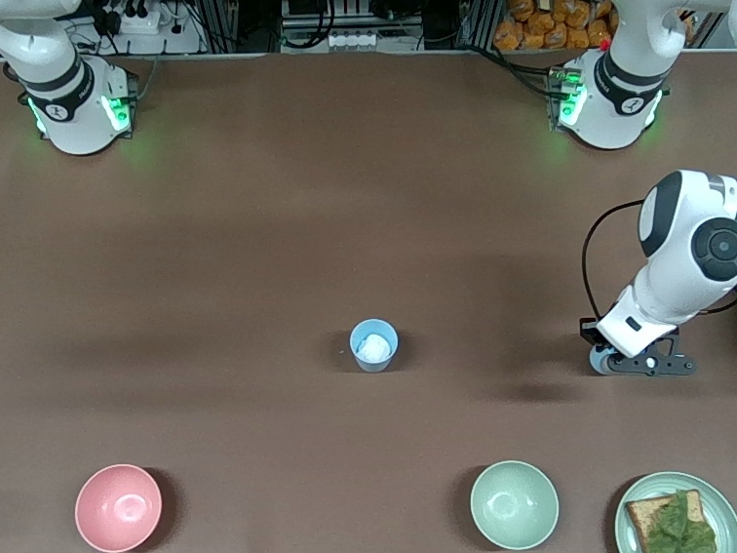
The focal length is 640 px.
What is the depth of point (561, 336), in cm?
112.3
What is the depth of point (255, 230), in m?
1.210
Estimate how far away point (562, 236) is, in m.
1.193
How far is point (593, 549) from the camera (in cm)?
100.2
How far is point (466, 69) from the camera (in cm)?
133.0
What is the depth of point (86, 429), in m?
1.089
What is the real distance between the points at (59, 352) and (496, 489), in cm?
79.5
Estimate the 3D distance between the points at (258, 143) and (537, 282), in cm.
60.7
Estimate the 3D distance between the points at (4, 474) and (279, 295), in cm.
55.6
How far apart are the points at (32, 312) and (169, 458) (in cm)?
38.7
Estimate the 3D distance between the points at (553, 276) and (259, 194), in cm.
57.7
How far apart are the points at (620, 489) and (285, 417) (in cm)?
56.3
